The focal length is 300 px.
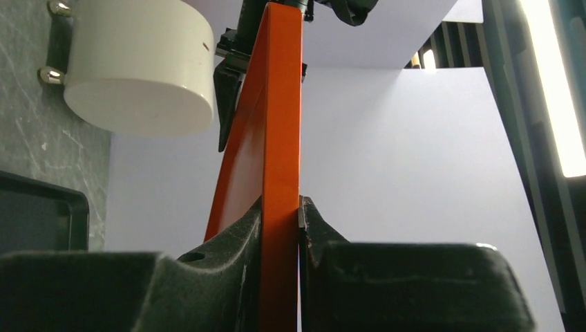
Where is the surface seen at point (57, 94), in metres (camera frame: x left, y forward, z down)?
(0.400, 0.492, -0.116)

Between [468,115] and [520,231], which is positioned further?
[468,115]

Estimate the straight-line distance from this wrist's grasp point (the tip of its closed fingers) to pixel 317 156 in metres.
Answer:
0.712

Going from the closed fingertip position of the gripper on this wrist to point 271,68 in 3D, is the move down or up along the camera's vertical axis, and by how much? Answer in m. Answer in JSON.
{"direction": "up", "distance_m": 0.061}

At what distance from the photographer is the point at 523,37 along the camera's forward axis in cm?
213.0

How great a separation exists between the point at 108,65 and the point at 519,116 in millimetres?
2445

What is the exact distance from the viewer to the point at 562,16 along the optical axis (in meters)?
1.809

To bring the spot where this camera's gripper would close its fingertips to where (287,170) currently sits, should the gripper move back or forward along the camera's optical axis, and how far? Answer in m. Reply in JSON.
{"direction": "back", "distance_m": 0.028}

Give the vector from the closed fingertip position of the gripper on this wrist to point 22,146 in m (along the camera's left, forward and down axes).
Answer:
(0.367, 0.251, -0.042)

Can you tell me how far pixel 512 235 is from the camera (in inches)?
33.21

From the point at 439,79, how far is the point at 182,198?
90.1cm

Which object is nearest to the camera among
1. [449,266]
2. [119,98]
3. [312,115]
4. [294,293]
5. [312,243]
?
[449,266]

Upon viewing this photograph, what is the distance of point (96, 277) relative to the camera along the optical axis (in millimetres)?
32

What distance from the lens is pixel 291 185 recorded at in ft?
0.394

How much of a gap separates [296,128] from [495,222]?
36.83 inches

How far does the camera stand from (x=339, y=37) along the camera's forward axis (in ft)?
2.801

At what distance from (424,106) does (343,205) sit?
0.441 meters

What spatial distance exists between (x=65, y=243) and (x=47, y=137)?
178 millimetres

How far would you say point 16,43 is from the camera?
397 millimetres

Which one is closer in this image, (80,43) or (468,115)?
(80,43)

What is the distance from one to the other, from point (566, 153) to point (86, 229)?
2.059 meters

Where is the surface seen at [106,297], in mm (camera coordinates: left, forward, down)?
(20, 30, 14)

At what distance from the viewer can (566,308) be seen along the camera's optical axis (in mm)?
1733

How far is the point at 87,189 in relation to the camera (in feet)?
1.934

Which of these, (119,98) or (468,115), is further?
(468,115)

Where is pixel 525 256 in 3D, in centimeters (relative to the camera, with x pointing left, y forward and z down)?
(-63.5, 83.0, 25.6)

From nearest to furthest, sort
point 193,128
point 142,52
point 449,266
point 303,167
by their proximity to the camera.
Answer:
point 449,266, point 142,52, point 193,128, point 303,167
